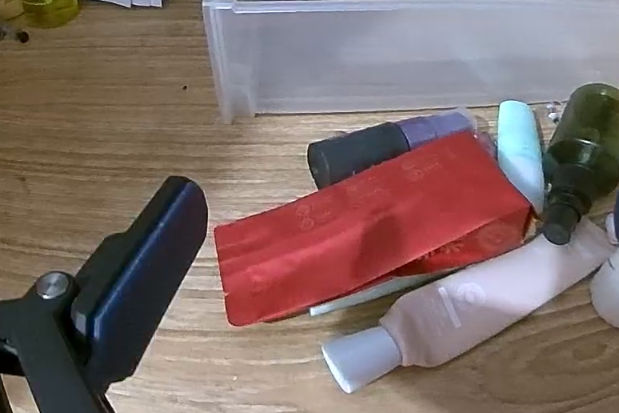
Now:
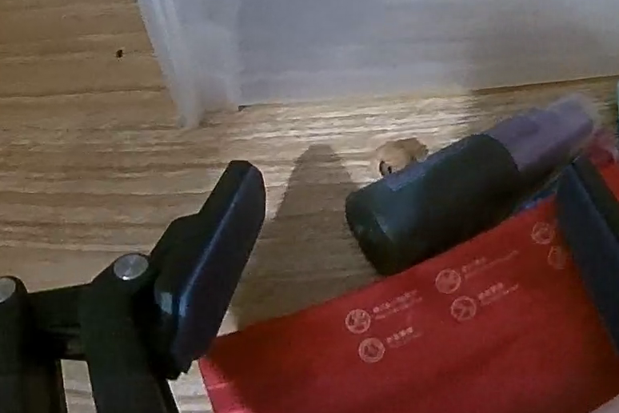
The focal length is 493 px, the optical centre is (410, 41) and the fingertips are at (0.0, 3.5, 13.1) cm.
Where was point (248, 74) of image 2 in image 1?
[262, 97]
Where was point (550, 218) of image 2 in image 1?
[416, 152]
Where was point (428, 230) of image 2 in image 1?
[347, 166]
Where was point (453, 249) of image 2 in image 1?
[358, 174]
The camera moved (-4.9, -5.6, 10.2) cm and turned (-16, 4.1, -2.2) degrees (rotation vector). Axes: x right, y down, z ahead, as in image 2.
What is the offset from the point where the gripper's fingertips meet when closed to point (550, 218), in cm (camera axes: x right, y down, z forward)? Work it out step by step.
Match in image 1: (416, 152)
Lens distortion: large, but it mostly cancels out here
With the camera's turn undone = (416, 152) rotated by (16, -4.1, 2.2) degrees = (379, 12)
Disparity in y = 12 - 218 = -206 px
Pixels from centre = 12 - 41 = -29 px
Depth = (focal length * move down - pixels from centre * move ahead) / disparity = (493 * (-5.6) - (-29) * 10.2) / (-206) = (-2760.8 - (-295.8)) / (-206) = -2465 / (-206) = 12.0 cm
Right of the camera ≈ 3.7 cm
Down from the camera ≈ 4.6 cm
Offset = (right, down, depth) - fingertips = (3.7, 4.6, 12.0) - (0.0, 3.5, 13.1) = (3.7, 1.1, -1.1) cm
Would the fingertips close on that exact spot? maybe
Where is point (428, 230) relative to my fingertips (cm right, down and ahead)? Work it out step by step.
Match in image 1: (347, 166)
Lens distortion: small
With the camera's turn undone = (347, 166) rotated by (16, -4.1, 2.2) degrees = (311, 23)
Disparity in y = 23 - 230 = -207 px
Pixels from centre = 23 - 41 = -18 px
Depth = (focal length * move down - pixels from centre * move ahead) / disparity = (493 * (-5.6) - (-18) * 10.2) / (-207) = (-2760.8 - (-183.6)) / (-207) = -2577.2 / (-207) = 12.5 cm
Right of the camera ≈ 0.5 cm
Down from the camera ≈ 5.1 cm
Offset = (right, down, depth) - fingertips = (0.5, 5.1, 12.5) - (0.0, 3.5, 13.1) = (0.5, 1.6, -0.6) cm
Would the fingertips close on that exact spot? maybe
